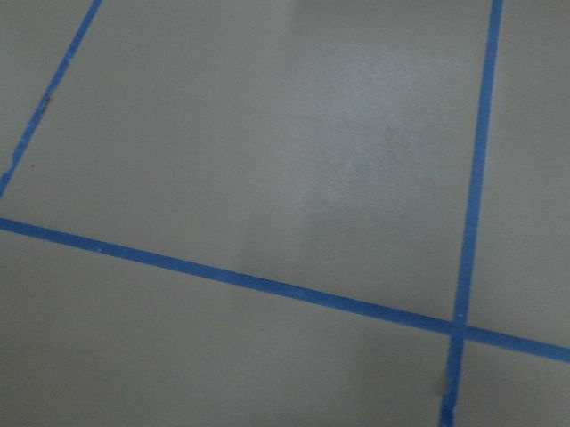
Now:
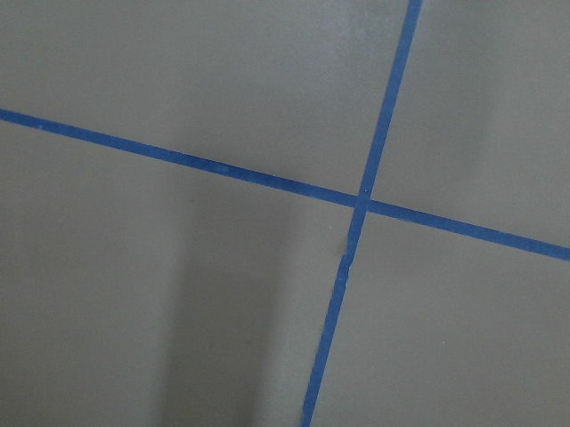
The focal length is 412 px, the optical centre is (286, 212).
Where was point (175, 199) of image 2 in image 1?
[242, 328]
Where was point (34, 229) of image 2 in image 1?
[73, 366]
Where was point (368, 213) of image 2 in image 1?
[466, 341]
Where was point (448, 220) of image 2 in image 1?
[559, 348]
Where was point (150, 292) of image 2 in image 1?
out of view
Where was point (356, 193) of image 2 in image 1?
[450, 318]
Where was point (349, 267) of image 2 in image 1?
[453, 409]
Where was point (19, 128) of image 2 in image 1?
[75, 251]
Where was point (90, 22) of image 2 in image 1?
[164, 150]
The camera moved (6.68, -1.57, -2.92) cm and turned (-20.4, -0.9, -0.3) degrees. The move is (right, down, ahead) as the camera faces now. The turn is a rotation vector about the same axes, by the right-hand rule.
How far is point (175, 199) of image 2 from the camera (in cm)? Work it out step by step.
Match in image 1: (242, 328)
Lens distortion: small
Corrected for the turn = (242, 328) rotated by (20.4, 0.9, 0.3) degrees = (250, 178)
Disparity in x = 250 − 175 = 75 px
Pixels from centre = 250 − 286 = -36 px
Depth = (focal length × move right − pixels from centre × move ahead) ÷ disparity = (412 × 6.68 − (-36) × (-2.92)) ÷ 75 = (2752.16 − 105.12) ÷ 75 = 2647.04 ÷ 75 = 35.3 cm
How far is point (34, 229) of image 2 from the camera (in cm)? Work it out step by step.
Match in image 1: (73, 366)
Lens distortion: small
Corrected for the turn = (73, 366) rotated by (20.4, 0.9, 0.3) degrees = (94, 211)
Disparity in x = 94 − 34 = 60 px
Pixels from centre = 94 − 286 = -192 px
Depth = (focal length × move right − pixels from centre × move ahead) ÷ disparity = (412 × 6.68 − (-192) × (-2.92)) ÷ 60 = (2752.16 − 560.64) ÷ 60 = 2191.52 ÷ 60 = 36.5 cm
